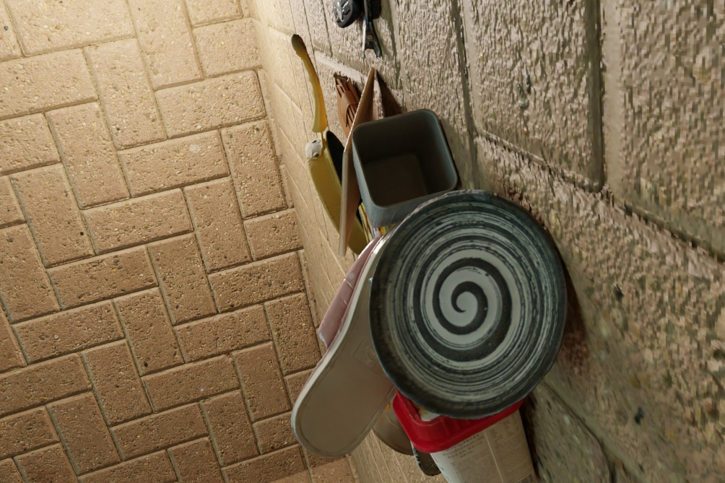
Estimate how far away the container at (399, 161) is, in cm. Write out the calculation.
Edge pixels: (365, 122), (399, 222)
Real size: about 11.2 cm
Size in pixels = sqrt((399 - 365)^2 + (222 - 122)^2) = 106 px
Focal length: about 660 px
Distance = focal length * real size / size in pixels = 660 * 11.2 / 106 = 69.7 cm
